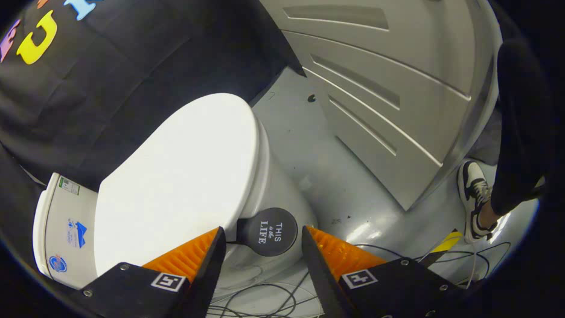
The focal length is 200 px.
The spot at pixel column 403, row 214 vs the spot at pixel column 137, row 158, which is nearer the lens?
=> the spot at pixel column 137, row 158
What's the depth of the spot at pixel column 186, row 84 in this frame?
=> 81.7 centimeters
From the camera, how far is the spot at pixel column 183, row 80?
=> 79.5 centimeters
